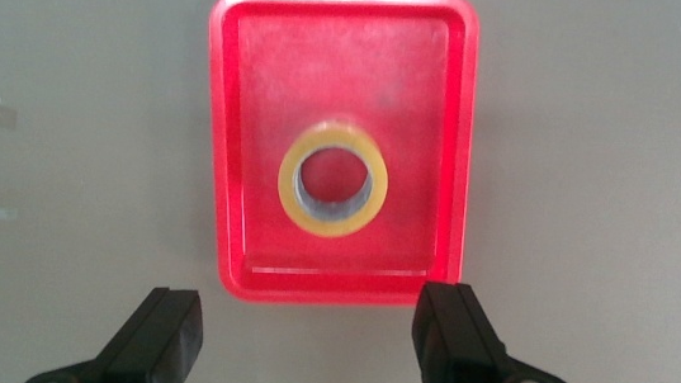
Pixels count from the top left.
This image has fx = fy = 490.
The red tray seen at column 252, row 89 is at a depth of 51.9 centimetres.
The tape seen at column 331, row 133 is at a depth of 48.2 centimetres.
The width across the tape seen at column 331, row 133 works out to 10.9 centimetres.
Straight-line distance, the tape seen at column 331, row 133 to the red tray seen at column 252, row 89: 10.3 centimetres.
